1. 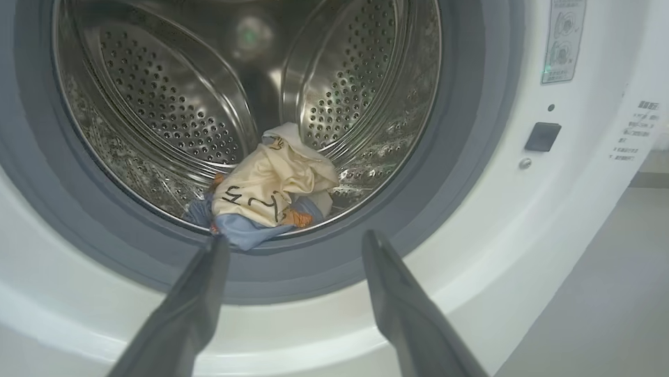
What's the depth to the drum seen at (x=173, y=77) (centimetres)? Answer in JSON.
{"value_cm": 50.1}
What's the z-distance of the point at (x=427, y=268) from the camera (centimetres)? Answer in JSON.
{"value_cm": 31.4}
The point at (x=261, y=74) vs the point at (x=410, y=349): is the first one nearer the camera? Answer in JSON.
{"value": false}
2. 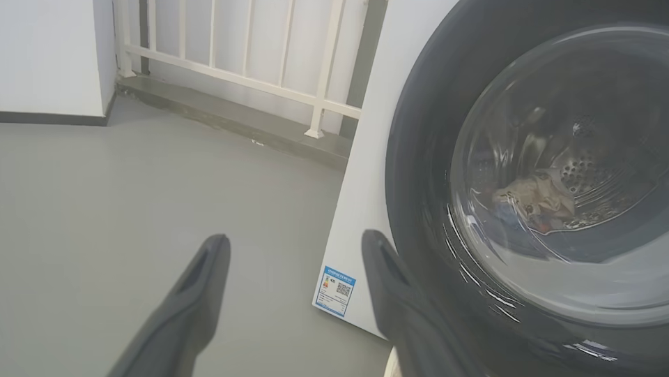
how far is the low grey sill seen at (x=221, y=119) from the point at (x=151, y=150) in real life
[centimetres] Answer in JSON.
{"value_cm": 36.6}
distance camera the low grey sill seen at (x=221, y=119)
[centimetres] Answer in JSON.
{"value_cm": 153.7}
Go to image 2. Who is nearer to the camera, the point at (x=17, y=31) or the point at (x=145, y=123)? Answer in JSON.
{"value": "point at (x=17, y=31)"}
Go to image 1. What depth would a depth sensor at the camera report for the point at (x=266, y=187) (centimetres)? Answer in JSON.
{"value_cm": 35.5}
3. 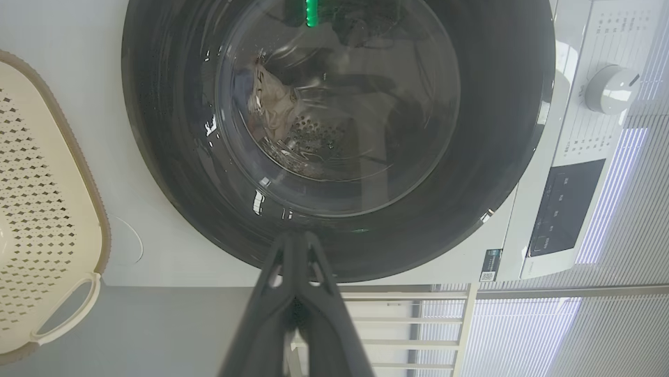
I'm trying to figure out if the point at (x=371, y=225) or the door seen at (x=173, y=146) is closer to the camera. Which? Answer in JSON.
{"value": "door seen at (x=173, y=146)"}
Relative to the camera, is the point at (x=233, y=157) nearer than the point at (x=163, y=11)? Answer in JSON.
{"value": false}
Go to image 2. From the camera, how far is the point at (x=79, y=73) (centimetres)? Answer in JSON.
{"value_cm": 129.1}
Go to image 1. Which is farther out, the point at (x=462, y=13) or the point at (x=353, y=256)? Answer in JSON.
{"value": "point at (x=353, y=256)"}
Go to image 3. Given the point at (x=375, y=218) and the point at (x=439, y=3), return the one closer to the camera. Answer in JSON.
{"value": "point at (x=439, y=3)"}
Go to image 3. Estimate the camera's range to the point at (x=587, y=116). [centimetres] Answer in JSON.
{"value_cm": 43.9}
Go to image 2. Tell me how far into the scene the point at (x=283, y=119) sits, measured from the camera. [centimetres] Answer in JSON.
{"value_cm": 161.9}
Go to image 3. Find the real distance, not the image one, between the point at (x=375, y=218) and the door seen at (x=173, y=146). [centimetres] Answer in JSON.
{"value_cm": 28.3}
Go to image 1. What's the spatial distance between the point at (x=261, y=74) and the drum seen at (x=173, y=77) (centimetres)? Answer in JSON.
{"value_cm": 13.4}
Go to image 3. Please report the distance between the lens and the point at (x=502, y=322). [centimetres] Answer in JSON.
{"value_cm": 184.1}
